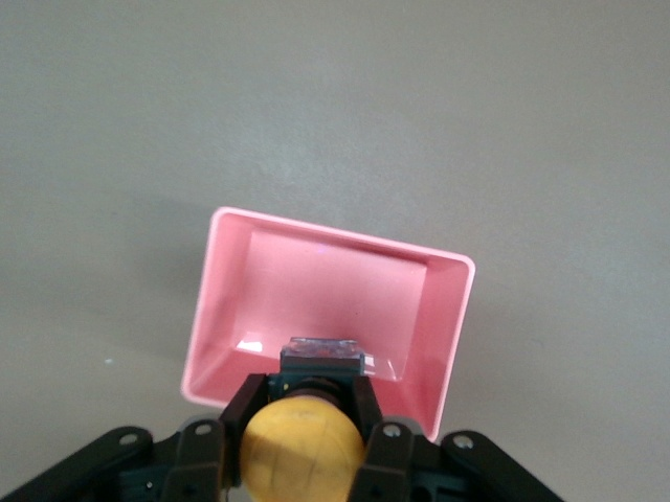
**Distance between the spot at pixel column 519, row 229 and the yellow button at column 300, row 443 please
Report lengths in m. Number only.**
0.236

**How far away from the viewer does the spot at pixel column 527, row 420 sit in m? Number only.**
0.302

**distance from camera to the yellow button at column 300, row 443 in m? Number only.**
0.119

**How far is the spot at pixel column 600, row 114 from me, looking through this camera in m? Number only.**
0.288

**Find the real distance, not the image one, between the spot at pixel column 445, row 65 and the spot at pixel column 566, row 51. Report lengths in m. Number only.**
0.087

